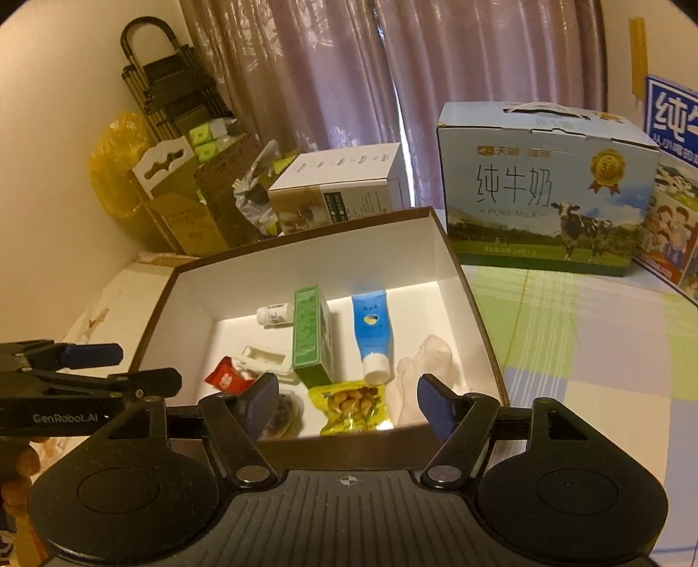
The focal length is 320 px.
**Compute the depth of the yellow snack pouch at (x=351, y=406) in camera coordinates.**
It's roughly 31 cm from the lens.

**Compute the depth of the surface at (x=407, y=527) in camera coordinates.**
It's roughly 4 cm from the lens.

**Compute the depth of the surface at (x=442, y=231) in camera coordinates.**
It's roughly 32 cm from the lens.

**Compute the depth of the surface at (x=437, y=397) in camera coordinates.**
It's roughly 12 cm from the lens.

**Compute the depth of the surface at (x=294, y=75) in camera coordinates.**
It's roughly 125 cm from the lens.

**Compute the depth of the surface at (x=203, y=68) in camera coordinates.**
It's roughly 138 cm from the lens.

